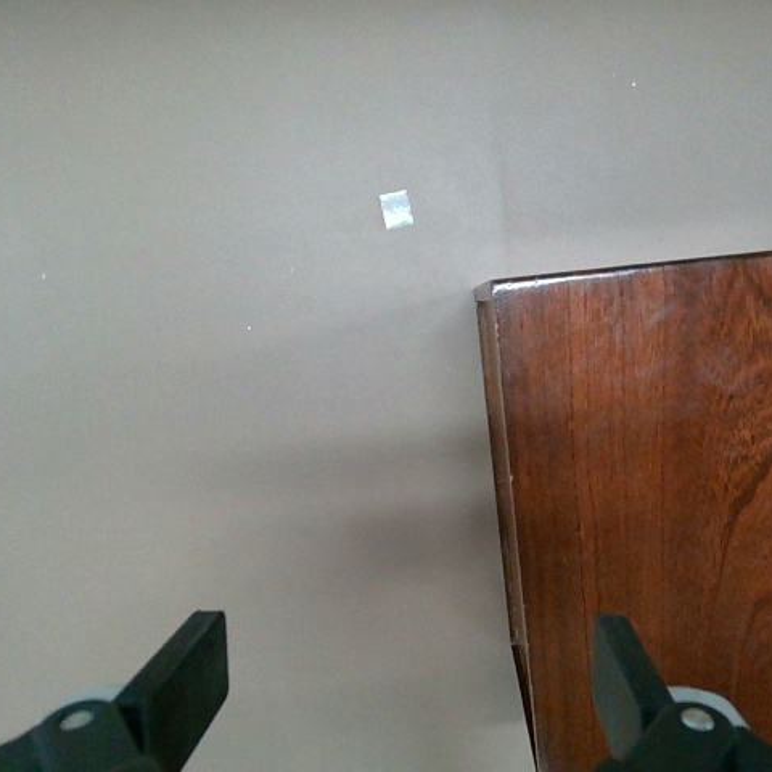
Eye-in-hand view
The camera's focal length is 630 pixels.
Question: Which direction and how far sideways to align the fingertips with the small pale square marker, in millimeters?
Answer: 36 mm to the left.

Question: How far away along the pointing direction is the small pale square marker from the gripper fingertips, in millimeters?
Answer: 393 mm.

